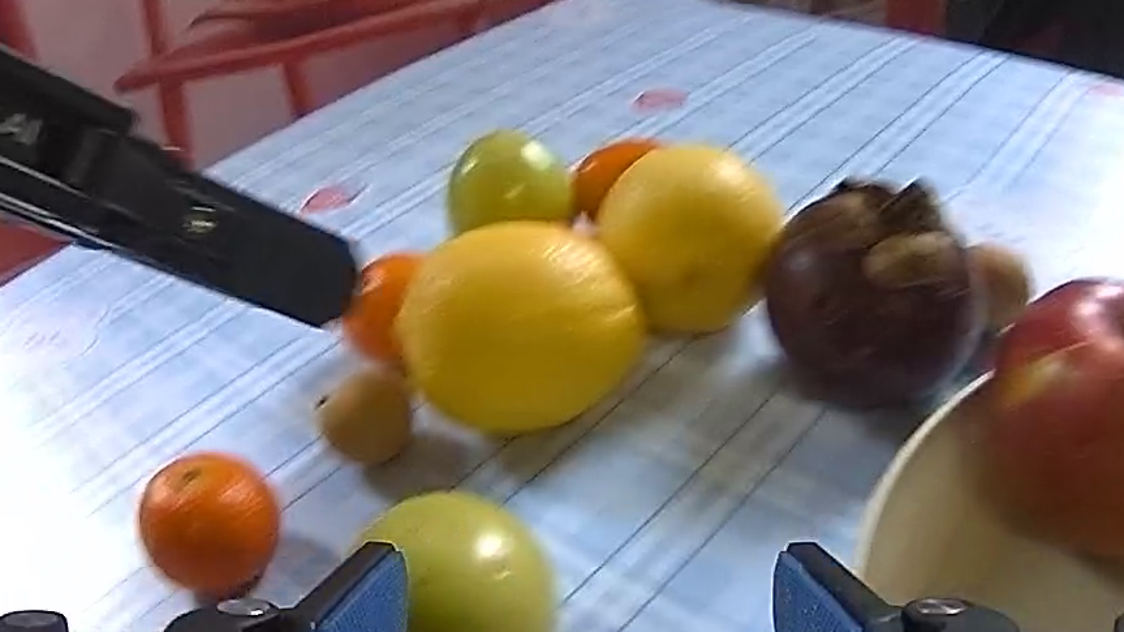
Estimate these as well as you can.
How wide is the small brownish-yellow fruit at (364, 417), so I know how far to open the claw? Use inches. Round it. 1 inch.
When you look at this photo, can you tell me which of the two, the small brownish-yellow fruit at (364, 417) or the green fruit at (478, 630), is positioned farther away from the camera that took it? The small brownish-yellow fruit.
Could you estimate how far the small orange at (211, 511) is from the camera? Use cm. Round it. 22 centimeters.
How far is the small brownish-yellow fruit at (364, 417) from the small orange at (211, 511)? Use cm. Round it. 5 centimeters.
